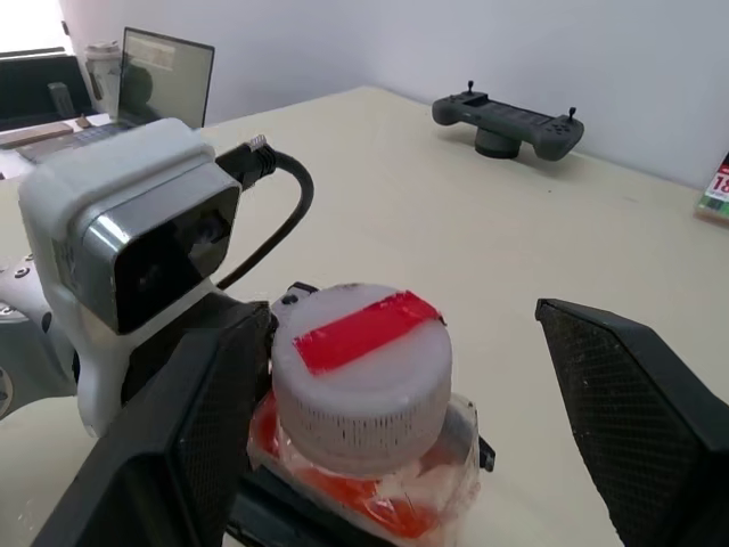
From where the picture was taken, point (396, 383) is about 9.7 cm away.
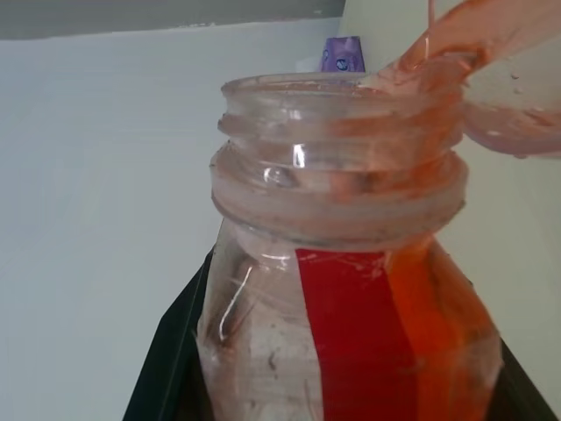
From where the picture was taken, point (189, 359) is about 6.5 cm away.
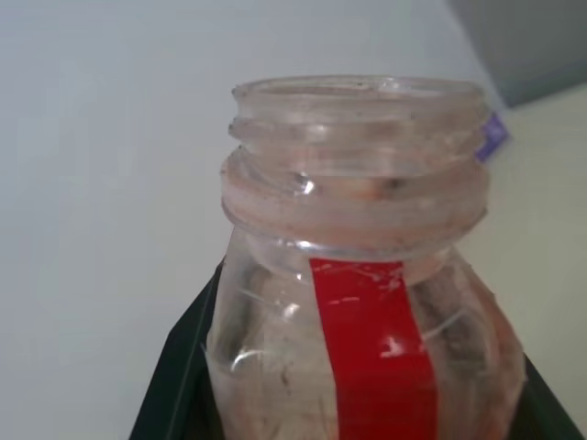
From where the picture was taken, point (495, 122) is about 53.2 cm away.
